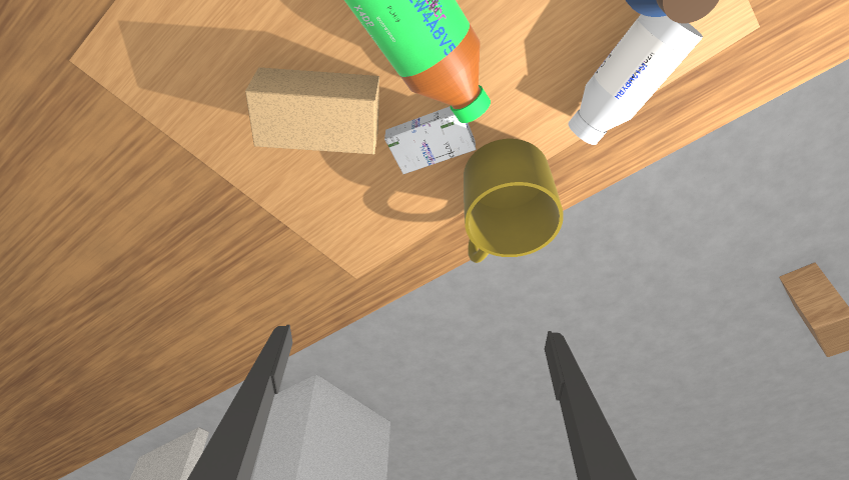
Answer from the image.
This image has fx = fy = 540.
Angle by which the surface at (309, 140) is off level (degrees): 0 deg
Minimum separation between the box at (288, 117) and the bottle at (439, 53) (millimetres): 25 mm
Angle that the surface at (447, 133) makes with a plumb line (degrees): 90 deg
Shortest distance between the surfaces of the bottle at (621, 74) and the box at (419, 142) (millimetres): 81 mm
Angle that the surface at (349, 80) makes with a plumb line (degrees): 0 deg
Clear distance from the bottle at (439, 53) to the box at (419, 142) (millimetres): 6 mm
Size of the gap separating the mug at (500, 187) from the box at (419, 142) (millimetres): 9 mm
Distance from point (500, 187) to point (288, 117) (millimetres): 179 mm
